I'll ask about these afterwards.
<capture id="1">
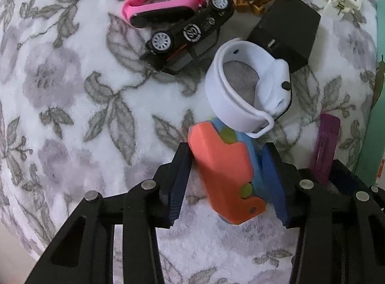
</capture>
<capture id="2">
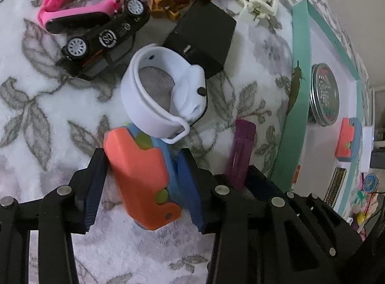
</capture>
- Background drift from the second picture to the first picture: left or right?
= right
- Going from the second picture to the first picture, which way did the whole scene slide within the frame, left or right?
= right
